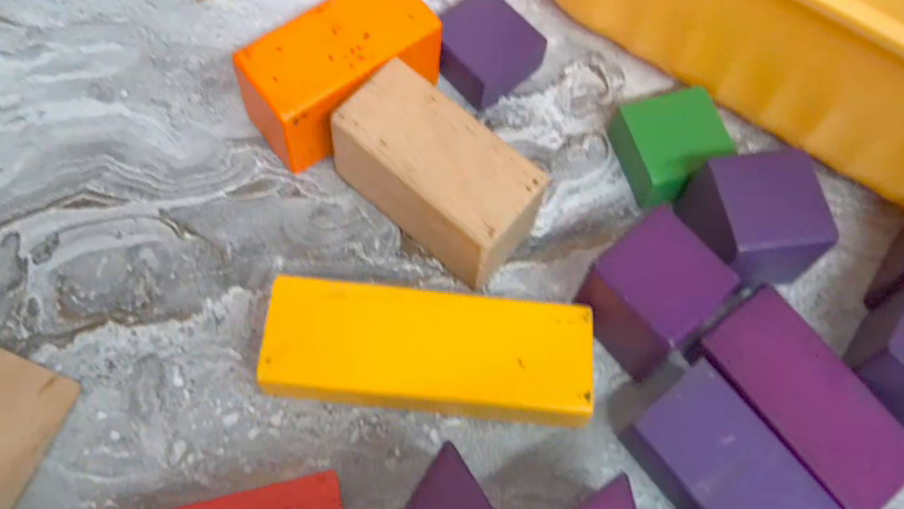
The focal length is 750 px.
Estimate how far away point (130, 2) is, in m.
0.266
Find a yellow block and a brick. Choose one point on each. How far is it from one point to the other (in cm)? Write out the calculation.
Yellow block: at (473, 356), depth ~ 20.2 cm
Brick: at (657, 287), depth ~ 19.8 cm
Offset in the image plane ~ 5.2 cm
Depth offset = 20.2 - 19.8 = 0.4 cm
Straight-line distance = sqrt(offset in the image plane**2 + depth offset**2) = sqrt(5.2**2 + 0.4**2) = 5.2 cm
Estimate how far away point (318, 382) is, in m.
0.197
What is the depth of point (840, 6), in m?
0.192
